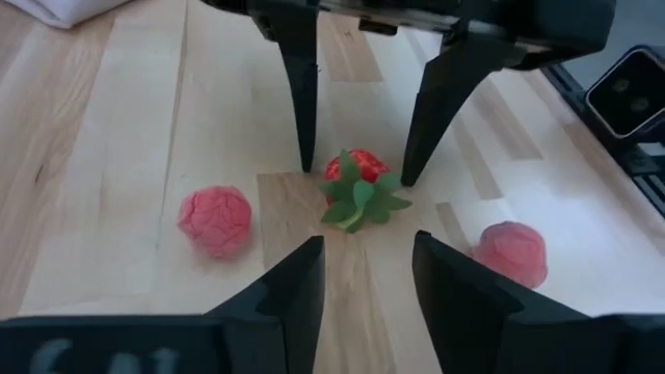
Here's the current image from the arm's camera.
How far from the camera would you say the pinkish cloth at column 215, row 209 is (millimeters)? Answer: 132 mm
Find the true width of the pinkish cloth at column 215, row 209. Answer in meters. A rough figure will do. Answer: 0.03 m
